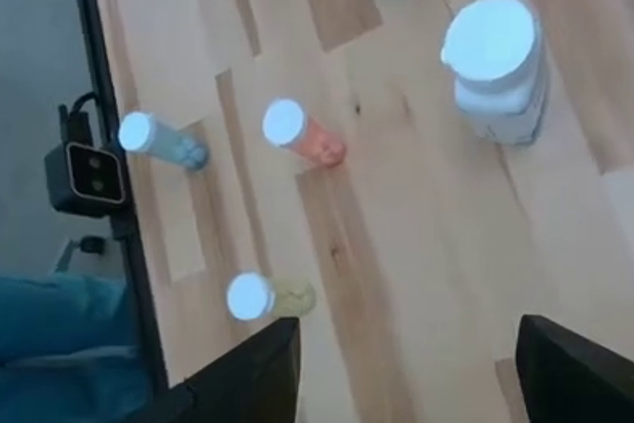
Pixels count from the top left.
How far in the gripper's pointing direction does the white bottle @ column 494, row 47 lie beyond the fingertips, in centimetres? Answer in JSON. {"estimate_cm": 14.8}
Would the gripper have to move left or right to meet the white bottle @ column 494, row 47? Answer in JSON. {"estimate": "right"}
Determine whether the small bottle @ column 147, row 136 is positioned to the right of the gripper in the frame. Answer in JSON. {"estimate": false}
